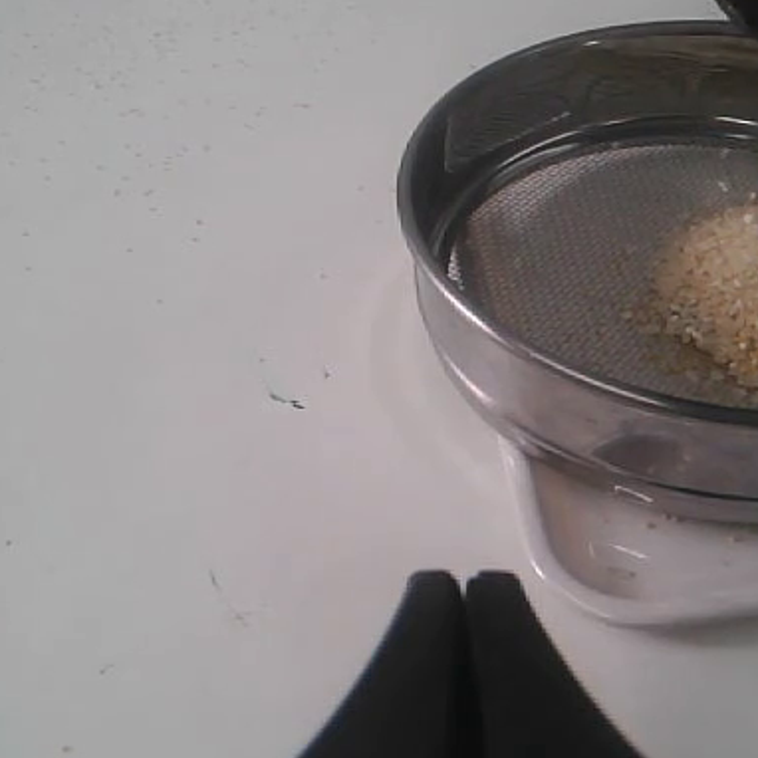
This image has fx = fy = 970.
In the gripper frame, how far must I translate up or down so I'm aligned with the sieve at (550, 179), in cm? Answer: up: 1.2
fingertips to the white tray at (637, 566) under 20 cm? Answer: yes
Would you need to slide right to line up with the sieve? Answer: yes
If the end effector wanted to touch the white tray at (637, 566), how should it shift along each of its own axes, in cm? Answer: right: 5.1, down: 7.0, forward: 13.4
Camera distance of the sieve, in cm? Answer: 38.3
